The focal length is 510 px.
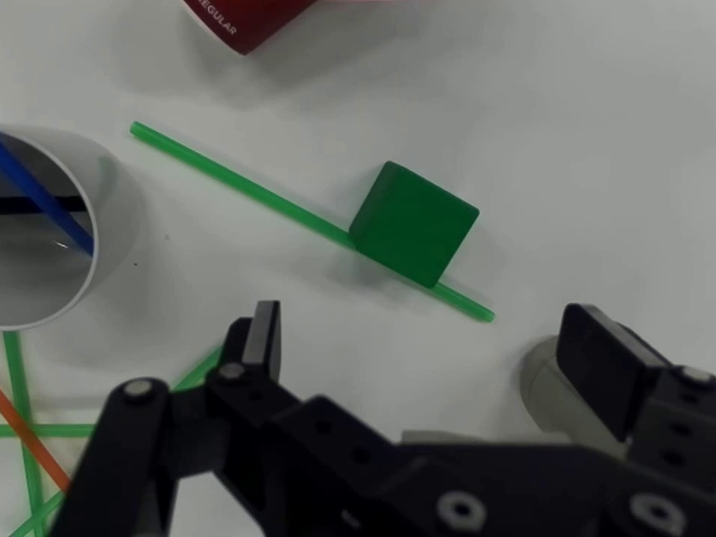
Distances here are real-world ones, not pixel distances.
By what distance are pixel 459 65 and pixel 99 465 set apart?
0.926 ft

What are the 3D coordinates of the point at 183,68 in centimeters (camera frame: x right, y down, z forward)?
(-10.0, -11.4, 28.5)

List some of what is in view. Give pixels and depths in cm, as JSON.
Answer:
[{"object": "green block", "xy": [415, 224], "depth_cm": 27.1}]

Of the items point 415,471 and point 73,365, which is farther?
point 73,365

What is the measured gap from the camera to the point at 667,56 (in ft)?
1.014

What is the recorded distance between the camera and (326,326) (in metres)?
0.336

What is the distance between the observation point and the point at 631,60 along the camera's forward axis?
1.011 feet

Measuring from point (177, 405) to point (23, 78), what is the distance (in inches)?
10.44

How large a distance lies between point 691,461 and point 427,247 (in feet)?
0.635

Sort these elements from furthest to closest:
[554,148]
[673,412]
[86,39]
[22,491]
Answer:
[22,491] > [554,148] > [86,39] > [673,412]

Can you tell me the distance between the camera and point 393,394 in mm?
354

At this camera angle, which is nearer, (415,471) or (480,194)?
(415,471)

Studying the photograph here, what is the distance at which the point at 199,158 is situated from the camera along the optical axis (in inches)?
11.66

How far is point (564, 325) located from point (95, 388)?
0.981 feet

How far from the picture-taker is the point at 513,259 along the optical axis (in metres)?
0.335

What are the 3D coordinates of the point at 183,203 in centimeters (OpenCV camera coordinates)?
(-10.7, -4.0, 30.5)

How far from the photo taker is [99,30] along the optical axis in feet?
0.902

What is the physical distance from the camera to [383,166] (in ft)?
1.013
